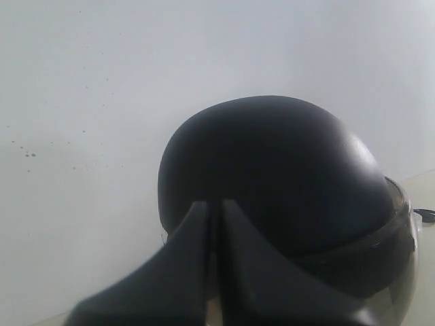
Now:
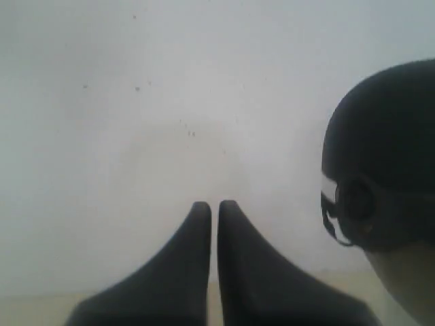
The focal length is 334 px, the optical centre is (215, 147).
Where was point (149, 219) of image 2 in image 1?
out of view
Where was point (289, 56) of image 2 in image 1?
[123, 53]
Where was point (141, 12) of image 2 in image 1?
out of view
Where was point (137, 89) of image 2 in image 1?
out of view
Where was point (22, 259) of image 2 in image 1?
out of view
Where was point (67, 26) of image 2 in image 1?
out of view
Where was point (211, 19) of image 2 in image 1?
[21, 16]
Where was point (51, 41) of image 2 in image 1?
out of view
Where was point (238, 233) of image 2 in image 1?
on the gripper
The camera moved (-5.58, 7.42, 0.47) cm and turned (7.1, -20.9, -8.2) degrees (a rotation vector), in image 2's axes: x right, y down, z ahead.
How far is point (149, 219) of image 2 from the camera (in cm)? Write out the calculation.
Same point in image 1: out of view, so can't triangulate
Estimated depth ~ 63.1 cm
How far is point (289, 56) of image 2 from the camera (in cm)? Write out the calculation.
Same point in image 1: (123, 53)
Lens distortion: small
Corrected for the turn = (123, 53) rotated by (-7.1, 20.9, 8.2) degrees = (258, 96)
Parallax in y = 96 - 56 = 40 px
Pixels from centre = 96 - 147 = -51 px
Depth = (focal length * move down - pixels from centre * move ahead) / parallax = (334 * 7.42 - (-51) * 0.47) / 40 = (2478.28 - (-23.97)) / 40 = 2502.25 / 40 = 62.6 cm
